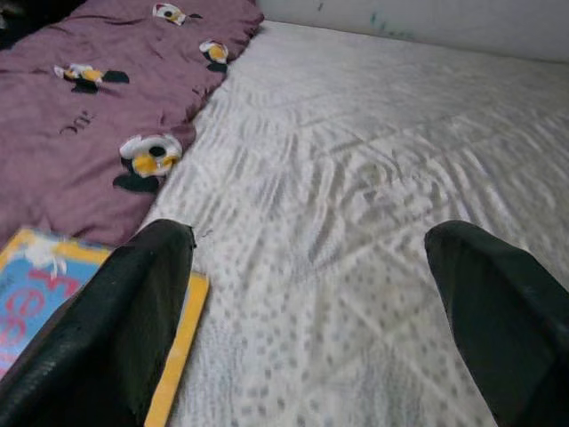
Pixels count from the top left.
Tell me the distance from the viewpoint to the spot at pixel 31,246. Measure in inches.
Looks like 13 in.
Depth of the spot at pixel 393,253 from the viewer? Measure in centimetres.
The camera is 43 cm from the spot at pixel 393,253.
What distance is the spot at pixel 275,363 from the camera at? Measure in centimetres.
Close to 32 cm.
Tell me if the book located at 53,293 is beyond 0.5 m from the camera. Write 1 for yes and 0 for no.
0
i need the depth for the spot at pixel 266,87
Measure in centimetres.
That's 78 cm.
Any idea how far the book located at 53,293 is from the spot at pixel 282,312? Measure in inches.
Just about 8 in.
